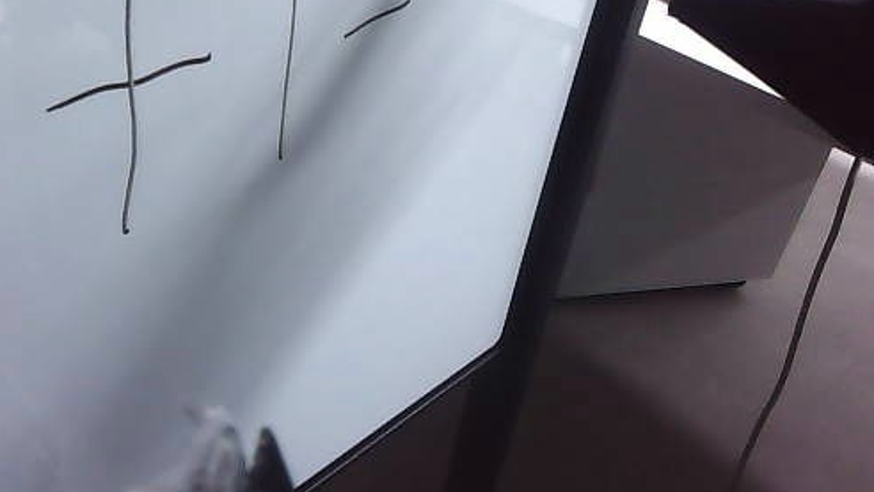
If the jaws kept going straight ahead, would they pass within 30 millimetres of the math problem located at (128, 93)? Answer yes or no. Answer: no
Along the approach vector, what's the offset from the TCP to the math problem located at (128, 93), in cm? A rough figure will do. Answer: around 19 centimetres
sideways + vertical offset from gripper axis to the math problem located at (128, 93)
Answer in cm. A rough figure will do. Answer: 6 centimetres to the left / 4 centimetres down
